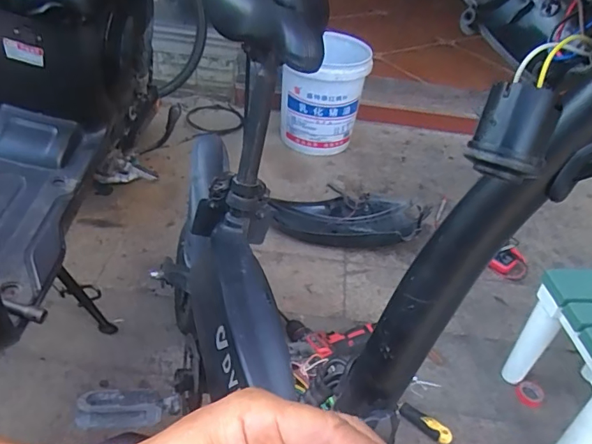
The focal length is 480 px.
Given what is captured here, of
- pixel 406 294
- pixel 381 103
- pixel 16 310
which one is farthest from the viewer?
pixel 381 103

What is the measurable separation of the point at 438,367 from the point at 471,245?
845 millimetres

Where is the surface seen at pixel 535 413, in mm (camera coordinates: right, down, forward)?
(484, 386, 968)

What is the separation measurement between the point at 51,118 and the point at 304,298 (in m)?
0.676

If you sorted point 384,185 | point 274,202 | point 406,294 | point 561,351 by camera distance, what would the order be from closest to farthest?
point 406,294 → point 561,351 → point 274,202 → point 384,185

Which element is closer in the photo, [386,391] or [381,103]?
[386,391]

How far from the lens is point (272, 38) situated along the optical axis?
540 millimetres

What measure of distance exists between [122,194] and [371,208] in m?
0.712

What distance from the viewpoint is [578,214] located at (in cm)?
151.0

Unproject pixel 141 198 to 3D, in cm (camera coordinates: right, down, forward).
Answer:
(-43.6, -6.8, 135.7)

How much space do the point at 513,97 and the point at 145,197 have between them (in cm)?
132.6

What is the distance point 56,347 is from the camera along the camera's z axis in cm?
96.7

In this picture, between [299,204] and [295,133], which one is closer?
[299,204]

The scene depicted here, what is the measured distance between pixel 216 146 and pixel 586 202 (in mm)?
1262

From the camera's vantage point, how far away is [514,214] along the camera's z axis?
257 millimetres

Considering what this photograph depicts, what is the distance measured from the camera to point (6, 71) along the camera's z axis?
39.88 inches

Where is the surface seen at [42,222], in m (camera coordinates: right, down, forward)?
(-0.472, 0.001, 0.892)

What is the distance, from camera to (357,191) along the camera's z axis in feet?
5.061

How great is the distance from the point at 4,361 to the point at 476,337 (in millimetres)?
1014

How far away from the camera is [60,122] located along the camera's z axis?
990 mm

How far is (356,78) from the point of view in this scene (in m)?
1.496

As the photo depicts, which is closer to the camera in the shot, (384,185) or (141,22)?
(141,22)

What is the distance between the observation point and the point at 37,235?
34.06 inches
